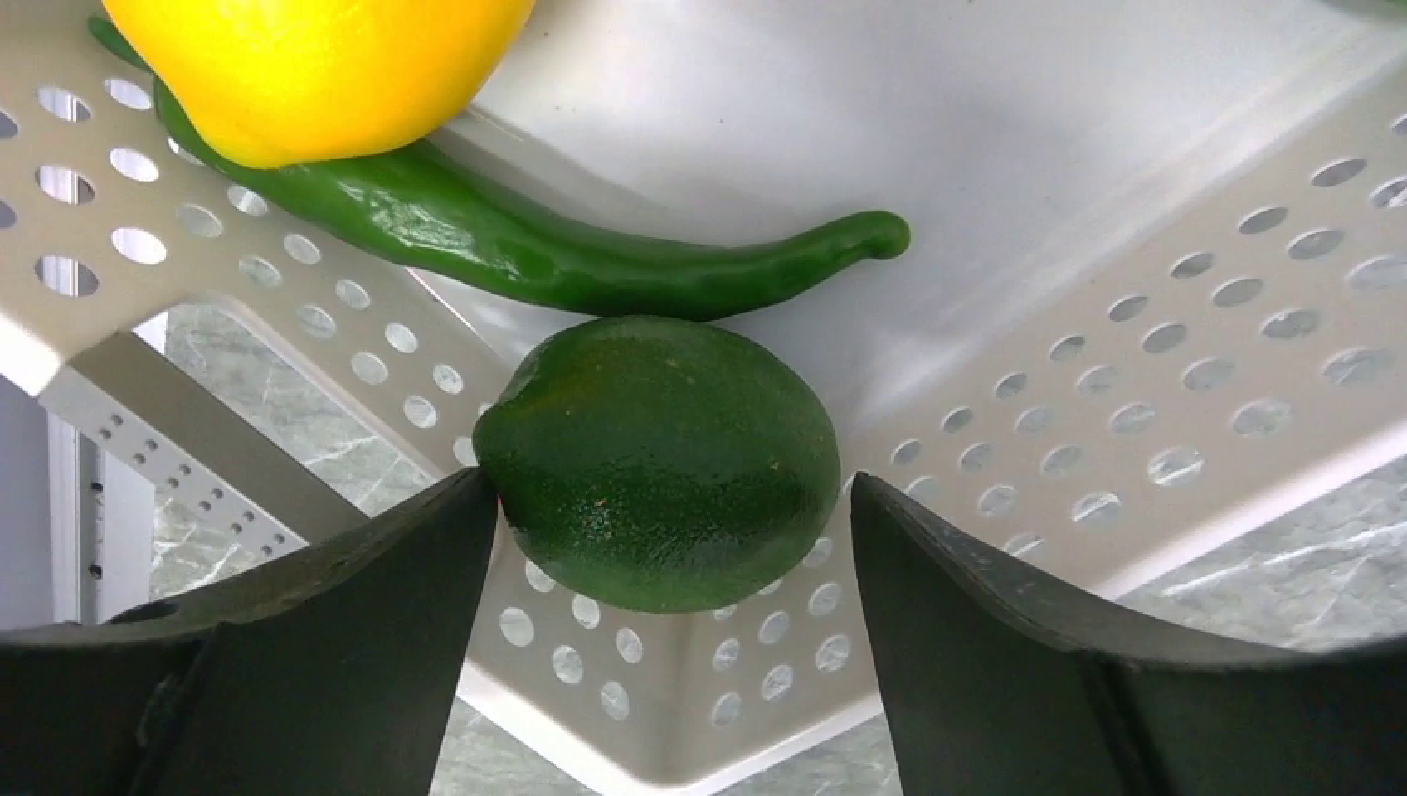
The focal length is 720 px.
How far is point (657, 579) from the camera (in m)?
0.137
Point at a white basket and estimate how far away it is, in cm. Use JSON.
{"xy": [1110, 372], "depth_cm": 15.6}
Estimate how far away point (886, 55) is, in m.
0.156
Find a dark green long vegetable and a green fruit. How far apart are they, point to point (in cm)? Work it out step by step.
Dark green long vegetable: pixel (402, 203), depth: about 14.5 cm
Green fruit: pixel (657, 451), depth: about 13.2 cm
Offset in the image plane: about 7.3 cm
Depth offset = 14.5 - 13.2 = 1.3 cm
Total distance = sqrt(offset in the image plane^2 + depth offset^2) = sqrt(7.3^2 + 1.3^2) = 7.4 cm
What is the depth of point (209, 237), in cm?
14.1
